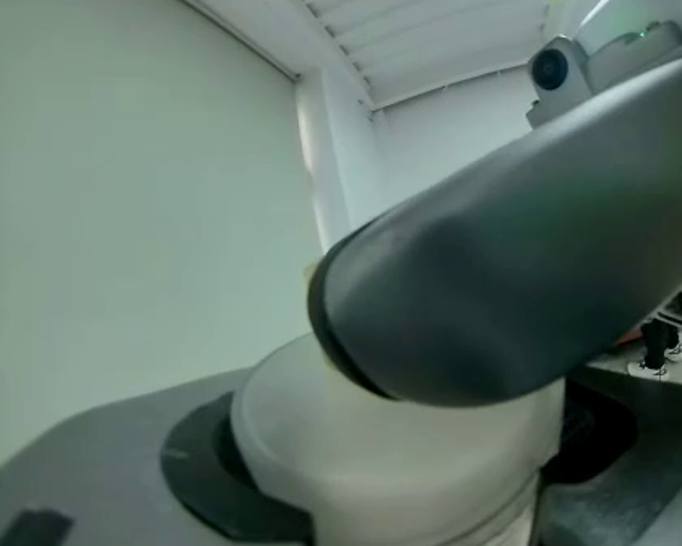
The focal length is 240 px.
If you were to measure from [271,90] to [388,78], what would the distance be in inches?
56.03

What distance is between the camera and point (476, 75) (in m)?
1.832

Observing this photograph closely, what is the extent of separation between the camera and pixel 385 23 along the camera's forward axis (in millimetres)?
1432

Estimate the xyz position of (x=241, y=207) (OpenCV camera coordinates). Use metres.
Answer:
(-0.523, -0.324, 1.244)

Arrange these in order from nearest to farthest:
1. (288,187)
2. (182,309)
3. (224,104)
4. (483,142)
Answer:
(182,309) → (224,104) → (288,187) → (483,142)

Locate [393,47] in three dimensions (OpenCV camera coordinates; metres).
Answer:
(0.372, -2.110, 1.707)

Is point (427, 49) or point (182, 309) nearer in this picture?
point (182, 309)

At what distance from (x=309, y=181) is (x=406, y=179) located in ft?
3.950

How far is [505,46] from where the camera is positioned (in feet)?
4.961

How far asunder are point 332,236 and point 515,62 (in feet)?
8.937

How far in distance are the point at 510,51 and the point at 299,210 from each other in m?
2.827

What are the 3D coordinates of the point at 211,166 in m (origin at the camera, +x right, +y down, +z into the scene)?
(-0.651, -0.491, 1.119)

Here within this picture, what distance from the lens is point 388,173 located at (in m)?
2.530

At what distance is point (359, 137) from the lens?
2138mm

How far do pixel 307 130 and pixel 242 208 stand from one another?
37.00 inches

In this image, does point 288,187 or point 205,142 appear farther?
point 288,187

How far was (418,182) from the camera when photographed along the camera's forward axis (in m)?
2.391

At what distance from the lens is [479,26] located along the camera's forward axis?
134.0 cm

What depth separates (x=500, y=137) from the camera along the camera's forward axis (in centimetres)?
193.6

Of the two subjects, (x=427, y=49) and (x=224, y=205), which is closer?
(x=224, y=205)

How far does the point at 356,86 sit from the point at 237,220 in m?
1.896

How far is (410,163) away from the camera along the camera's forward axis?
7.911ft

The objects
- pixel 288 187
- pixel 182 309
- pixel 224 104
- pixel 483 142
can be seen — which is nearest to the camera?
pixel 182 309
